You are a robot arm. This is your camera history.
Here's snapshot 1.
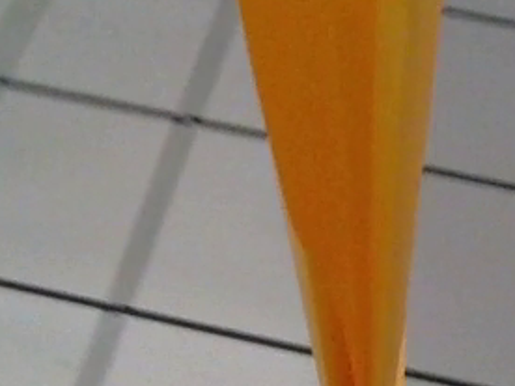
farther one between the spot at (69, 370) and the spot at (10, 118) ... the spot at (10, 118)
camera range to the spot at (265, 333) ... 31 centimetres
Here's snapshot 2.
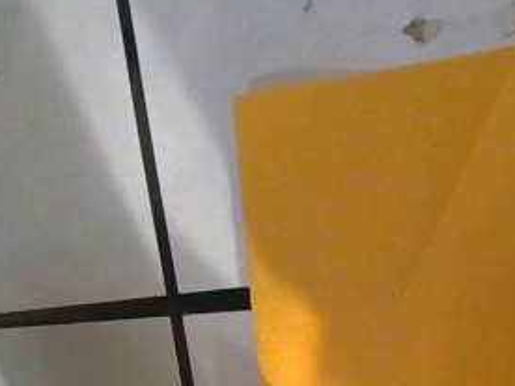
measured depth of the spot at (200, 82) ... 13 centimetres
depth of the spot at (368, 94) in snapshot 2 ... 10 centimetres
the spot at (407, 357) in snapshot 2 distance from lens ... 9 centimetres
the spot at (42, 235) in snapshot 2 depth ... 17 centimetres
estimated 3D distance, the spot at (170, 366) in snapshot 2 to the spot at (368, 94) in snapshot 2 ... 7 centimetres
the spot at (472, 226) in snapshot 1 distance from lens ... 33 centimetres
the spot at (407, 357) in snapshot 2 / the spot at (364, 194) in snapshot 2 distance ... 2 centimetres
